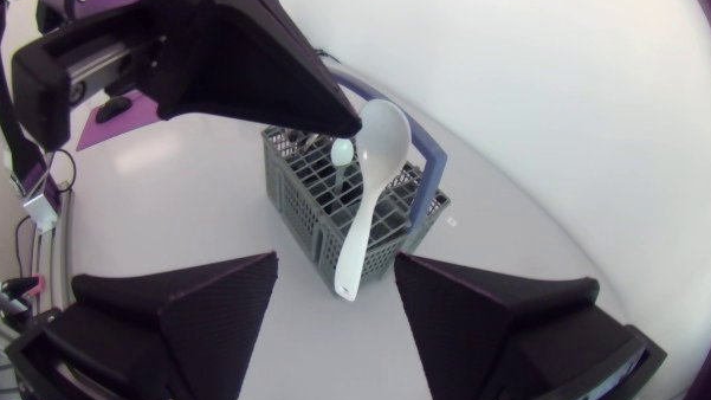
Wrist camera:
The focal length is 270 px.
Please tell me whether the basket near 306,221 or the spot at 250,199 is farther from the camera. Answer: Ranking the basket near 306,221 and the spot at 250,199 by depth, the farther comes out as the spot at 250,199.
